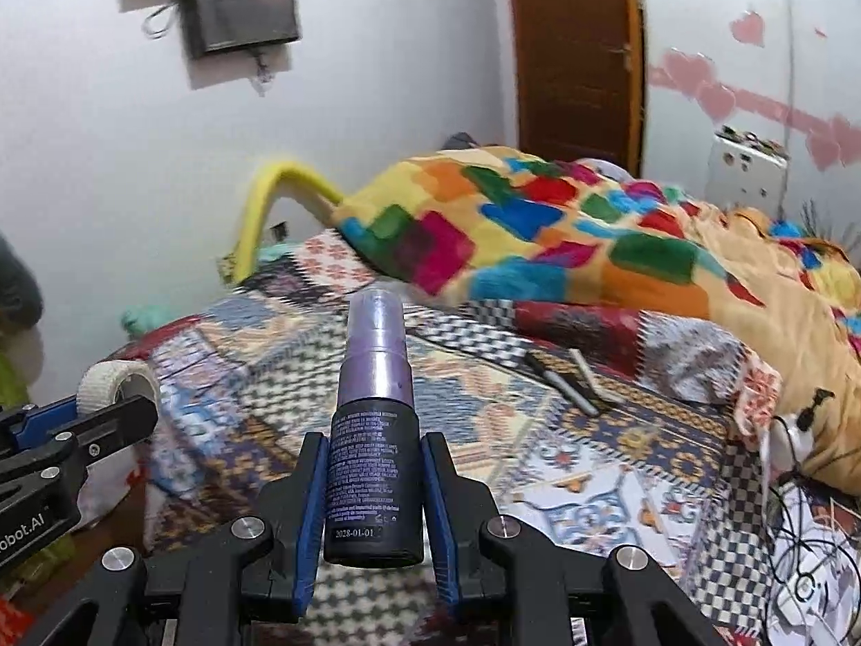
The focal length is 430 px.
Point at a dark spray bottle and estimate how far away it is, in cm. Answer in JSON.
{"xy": [374, 478], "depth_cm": 10.1}
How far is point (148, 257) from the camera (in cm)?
119.4
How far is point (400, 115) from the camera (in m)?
1.839
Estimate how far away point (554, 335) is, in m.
0.613
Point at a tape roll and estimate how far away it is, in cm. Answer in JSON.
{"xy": [109, 382], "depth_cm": 15.9}
